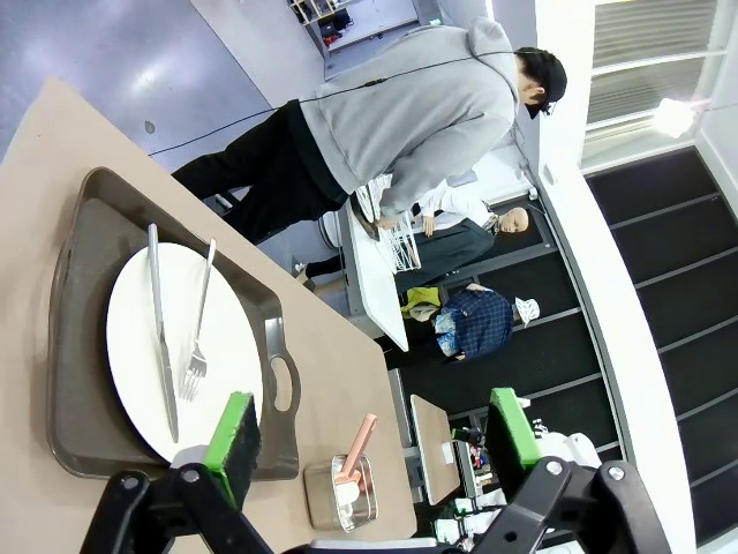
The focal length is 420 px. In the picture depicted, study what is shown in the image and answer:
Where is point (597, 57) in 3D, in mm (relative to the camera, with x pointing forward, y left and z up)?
(2790, -1931, 1896)

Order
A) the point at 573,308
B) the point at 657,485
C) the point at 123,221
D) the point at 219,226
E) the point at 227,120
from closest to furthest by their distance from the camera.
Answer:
the point at 123,221, the point at 219,226, the point at 227,120, the point at 657,485, the point at 573,308

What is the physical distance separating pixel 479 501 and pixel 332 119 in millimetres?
2533

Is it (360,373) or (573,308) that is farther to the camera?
(573,308)

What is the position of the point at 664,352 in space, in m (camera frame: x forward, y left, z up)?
(3.086, -2.677, -0.625)

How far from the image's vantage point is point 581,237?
3763 mm

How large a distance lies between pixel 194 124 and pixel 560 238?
3527mm

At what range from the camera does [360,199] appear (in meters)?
1.617

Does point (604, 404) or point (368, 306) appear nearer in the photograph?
point (368, 306)

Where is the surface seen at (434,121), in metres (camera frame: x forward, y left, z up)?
(1.036, -0.174, 0.422)

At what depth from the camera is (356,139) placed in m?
1.087

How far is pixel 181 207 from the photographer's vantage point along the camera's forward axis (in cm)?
50.9

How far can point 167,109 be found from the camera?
1857 mm

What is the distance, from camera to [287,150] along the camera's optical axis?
3.711 ft

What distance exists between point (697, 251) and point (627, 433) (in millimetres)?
1853

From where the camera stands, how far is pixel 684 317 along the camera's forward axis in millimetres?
3064

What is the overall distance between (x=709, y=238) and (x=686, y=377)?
138.4cm

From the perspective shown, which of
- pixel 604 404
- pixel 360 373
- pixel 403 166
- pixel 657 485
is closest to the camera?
pixel 360 373

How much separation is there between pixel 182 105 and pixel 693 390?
445.0 cm

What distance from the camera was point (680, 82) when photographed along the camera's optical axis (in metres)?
2.877

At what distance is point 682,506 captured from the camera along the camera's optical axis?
256.3 cm

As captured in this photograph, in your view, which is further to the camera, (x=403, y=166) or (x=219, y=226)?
(x=403, y=166)

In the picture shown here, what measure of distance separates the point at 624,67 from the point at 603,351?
2.594m
